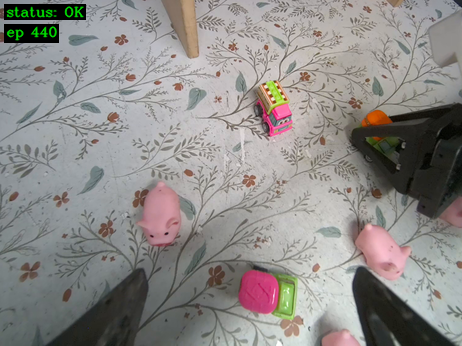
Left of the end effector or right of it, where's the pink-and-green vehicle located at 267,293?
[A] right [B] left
A
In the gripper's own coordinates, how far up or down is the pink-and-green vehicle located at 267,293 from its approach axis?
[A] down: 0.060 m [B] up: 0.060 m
A
